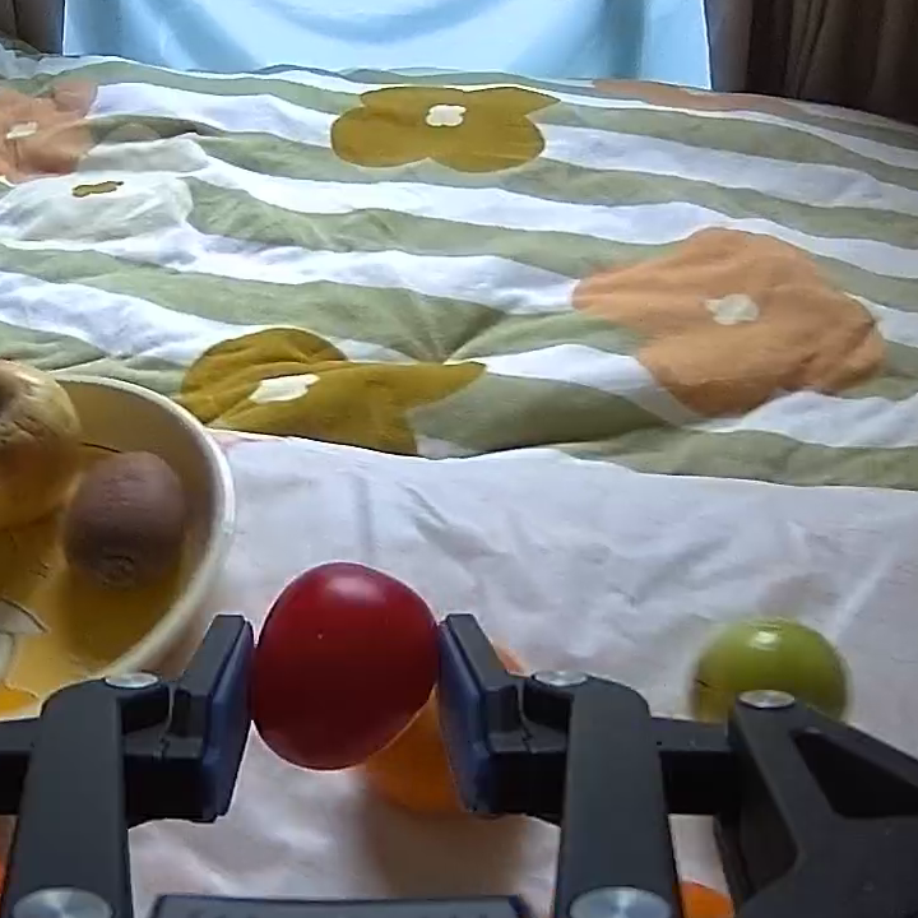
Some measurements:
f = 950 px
### will need to grip the red fruit at pixel <349, 644>, how wide is it
Use cm. Tell me briefly.
About 2.7 cm.

### How long would a straight line from the flowered bedspread at pixel <647, 276> to the red fruit at pixel <349, 644> be? Use cm. Tell me briefly.
It comes to 80.3 cm.

